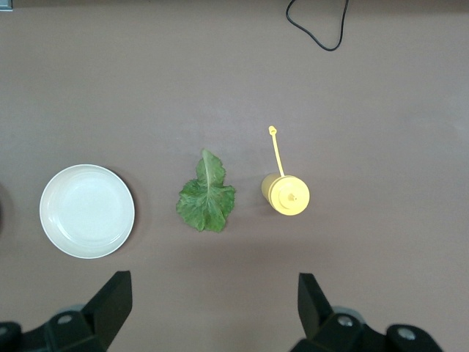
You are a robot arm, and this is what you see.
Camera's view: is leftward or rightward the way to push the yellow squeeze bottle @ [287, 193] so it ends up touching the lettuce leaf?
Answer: Leftward.
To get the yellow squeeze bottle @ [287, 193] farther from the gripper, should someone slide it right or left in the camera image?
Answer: Right.
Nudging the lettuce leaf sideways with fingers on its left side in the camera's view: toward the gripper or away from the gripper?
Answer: Toward the gripper.
